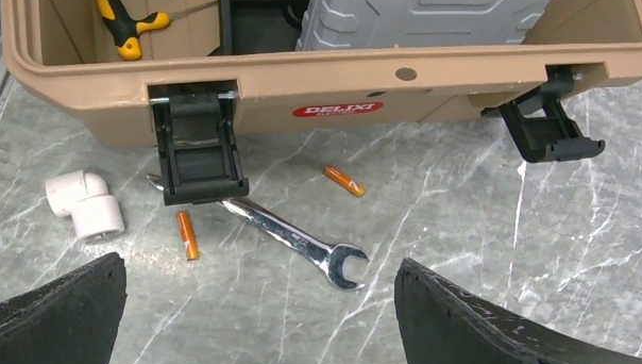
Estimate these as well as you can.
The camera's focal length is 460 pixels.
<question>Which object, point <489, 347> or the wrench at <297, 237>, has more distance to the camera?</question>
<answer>the wrench at <297, 237></answer>
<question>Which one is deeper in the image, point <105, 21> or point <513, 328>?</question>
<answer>point <105, 21></answer>
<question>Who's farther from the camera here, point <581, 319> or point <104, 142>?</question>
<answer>point <581, 319></answer>
